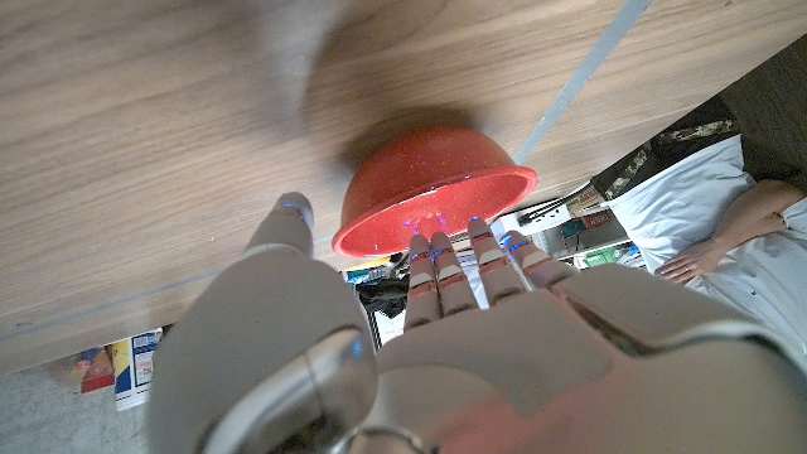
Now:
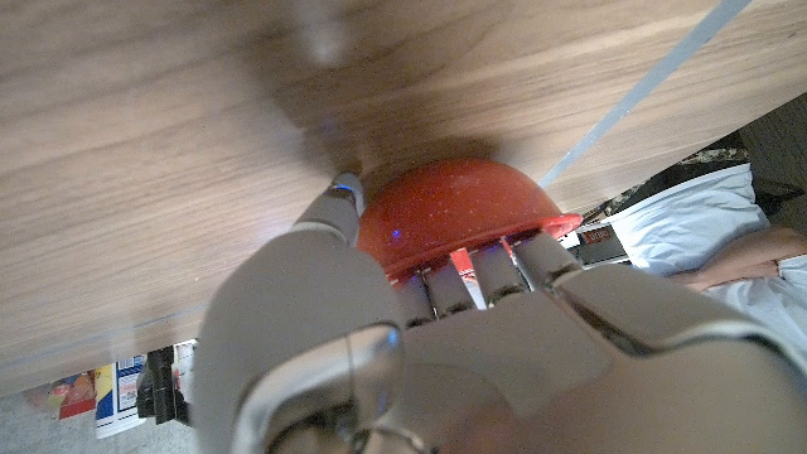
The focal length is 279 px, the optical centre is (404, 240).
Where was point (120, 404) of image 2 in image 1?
[137, 379]
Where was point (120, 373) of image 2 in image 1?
[136, 351]
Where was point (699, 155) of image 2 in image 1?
[699, 130]
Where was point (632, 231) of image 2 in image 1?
[634, 213]
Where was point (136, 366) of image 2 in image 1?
[150, 344]
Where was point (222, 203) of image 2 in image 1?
[238, 157]
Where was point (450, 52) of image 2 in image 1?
[419, 18]
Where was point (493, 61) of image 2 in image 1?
[456, 26]
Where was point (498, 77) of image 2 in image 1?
[463, 41]
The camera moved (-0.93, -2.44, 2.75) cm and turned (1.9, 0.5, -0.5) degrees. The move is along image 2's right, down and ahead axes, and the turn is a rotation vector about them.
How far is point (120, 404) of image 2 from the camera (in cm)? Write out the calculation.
Same point in image 1: (137, 379)
Lens distortion: small, but non-square pixels can throw off triangulation
Depth ≈ 81.1 cm
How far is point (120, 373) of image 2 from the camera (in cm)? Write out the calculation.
Same point in image 1: (136, 351)
Lens distortion: small, but non-square pixels can throw off triangulation
Depth ≈ 82.7 cm
